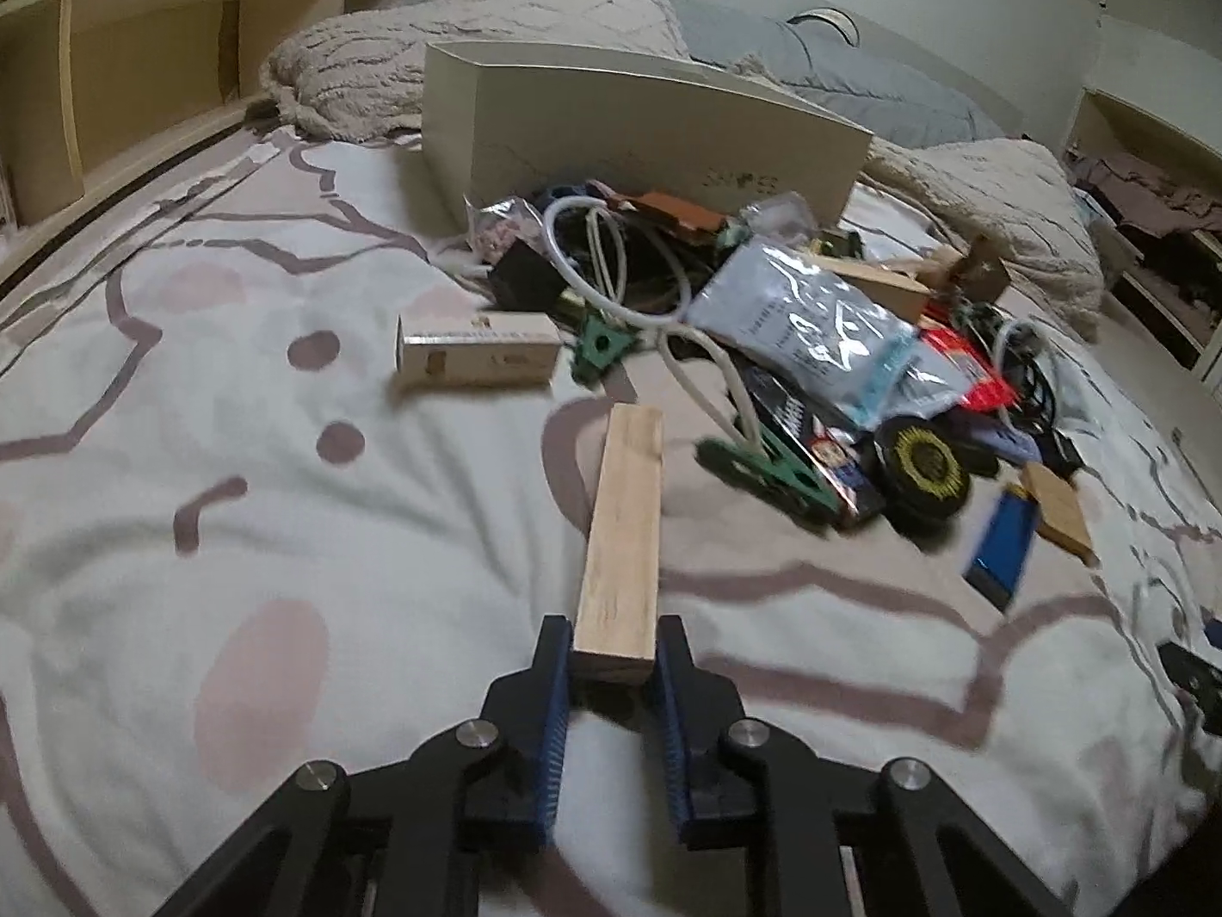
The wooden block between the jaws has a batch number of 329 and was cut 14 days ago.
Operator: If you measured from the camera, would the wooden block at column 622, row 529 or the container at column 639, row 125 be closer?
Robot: That would be the wooden block.
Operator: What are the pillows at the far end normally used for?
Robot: resting your head on
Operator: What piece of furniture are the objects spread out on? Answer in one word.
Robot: bed
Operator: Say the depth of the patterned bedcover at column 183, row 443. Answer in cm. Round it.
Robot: 13 centimetres, roughly.
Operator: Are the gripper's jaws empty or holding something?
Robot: holding something
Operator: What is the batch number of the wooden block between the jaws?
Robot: 329
